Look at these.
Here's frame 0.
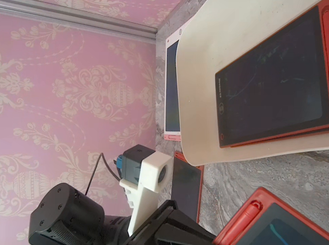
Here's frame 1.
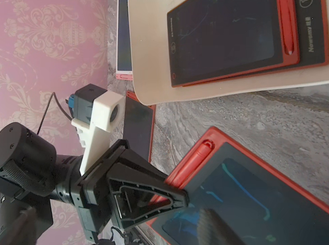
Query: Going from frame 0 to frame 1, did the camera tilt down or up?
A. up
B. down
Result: B
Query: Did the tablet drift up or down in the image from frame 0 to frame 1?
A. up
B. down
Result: A
